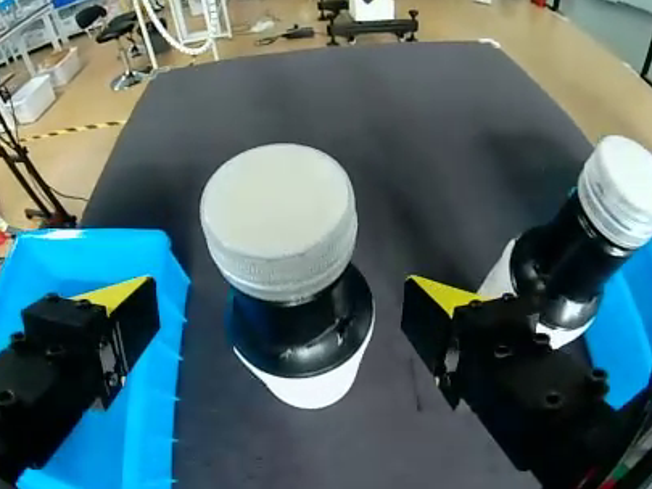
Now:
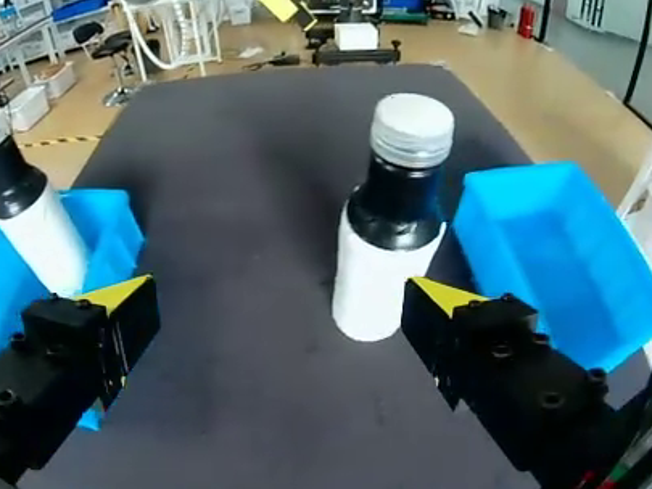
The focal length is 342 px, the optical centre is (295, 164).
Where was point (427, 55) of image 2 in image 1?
[443, 25]
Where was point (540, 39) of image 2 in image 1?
[554, 8]
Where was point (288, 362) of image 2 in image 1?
[389, 421]
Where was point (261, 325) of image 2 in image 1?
[353, 381]
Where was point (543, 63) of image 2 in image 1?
[558, 32]
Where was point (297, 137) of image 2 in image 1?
[354, 131]
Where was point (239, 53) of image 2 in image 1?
[249, 28]
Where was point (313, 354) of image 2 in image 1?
[415, 408]
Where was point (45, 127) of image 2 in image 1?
[53, 117]
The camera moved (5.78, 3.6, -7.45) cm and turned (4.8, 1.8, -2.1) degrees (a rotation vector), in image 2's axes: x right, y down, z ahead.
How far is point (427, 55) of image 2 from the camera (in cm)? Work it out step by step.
Match in image 1: (443, 25)
Lens distortion: too large to triangulate
Depth by eye ≈ 268.8 cm
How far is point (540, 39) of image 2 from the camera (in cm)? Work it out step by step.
Match in image 1: (554, 8)
Lens distortion: too large to triangulate
Depth by eye ≈ 313.0 cm
